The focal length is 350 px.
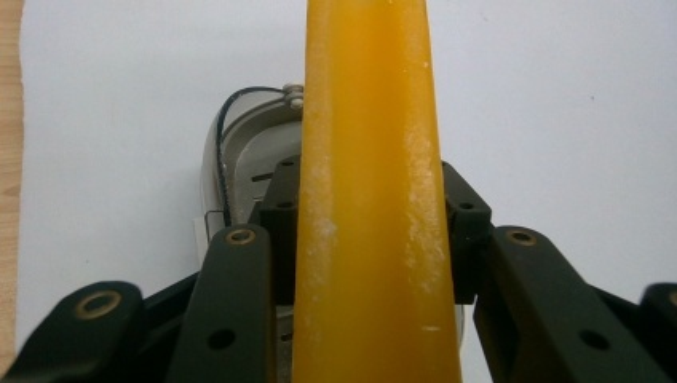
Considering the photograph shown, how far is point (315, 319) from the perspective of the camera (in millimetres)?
68

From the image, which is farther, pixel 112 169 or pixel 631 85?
pixel 631 85

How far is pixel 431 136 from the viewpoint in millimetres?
78

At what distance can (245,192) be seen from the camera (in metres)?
0.146

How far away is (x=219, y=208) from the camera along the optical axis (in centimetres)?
12.6

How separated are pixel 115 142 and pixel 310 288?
0.470 ft

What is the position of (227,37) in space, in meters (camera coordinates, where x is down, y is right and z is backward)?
(-0.088, -0.063, -0.197)

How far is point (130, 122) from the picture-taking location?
16.8cm

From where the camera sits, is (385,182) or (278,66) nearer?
(385,182)

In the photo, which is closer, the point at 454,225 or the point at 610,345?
the point at 610,345

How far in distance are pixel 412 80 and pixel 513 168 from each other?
16.7cm

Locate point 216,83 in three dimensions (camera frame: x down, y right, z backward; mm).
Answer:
(-58, -66, -186)

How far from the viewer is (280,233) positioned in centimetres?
8.3

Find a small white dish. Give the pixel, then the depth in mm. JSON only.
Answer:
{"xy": [248, 160], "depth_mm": 149}

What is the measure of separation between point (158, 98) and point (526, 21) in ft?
0.898

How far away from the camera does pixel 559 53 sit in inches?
10.66

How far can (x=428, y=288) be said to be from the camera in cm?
6.9

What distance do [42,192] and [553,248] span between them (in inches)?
7.46
